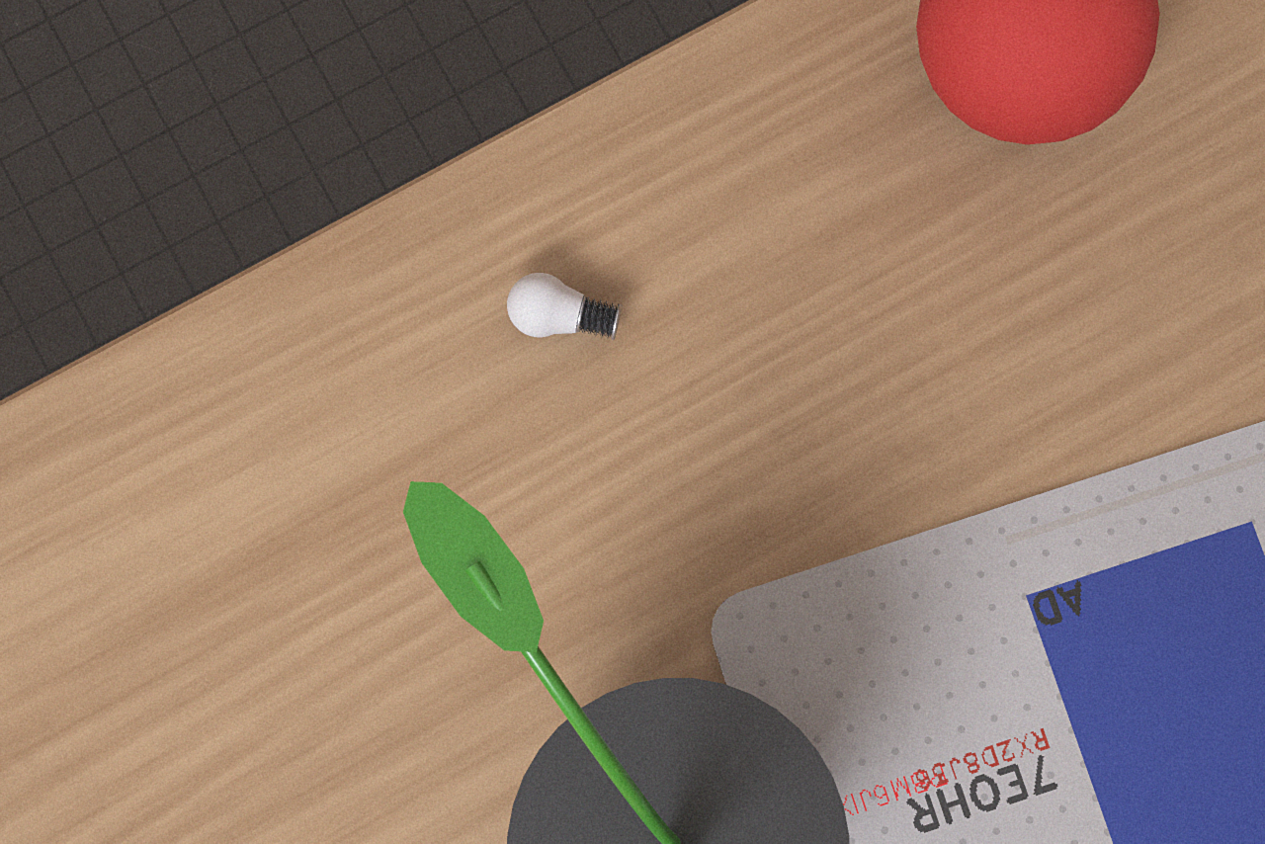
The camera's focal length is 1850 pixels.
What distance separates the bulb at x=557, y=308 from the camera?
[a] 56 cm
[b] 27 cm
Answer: a
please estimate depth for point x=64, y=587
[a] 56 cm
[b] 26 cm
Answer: a
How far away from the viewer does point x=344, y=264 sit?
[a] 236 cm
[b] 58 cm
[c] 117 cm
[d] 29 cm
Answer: b
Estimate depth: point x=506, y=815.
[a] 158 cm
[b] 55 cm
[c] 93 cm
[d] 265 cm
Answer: b
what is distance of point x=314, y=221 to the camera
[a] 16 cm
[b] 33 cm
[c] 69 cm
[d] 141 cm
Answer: d
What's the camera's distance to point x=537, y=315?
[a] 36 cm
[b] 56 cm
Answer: b
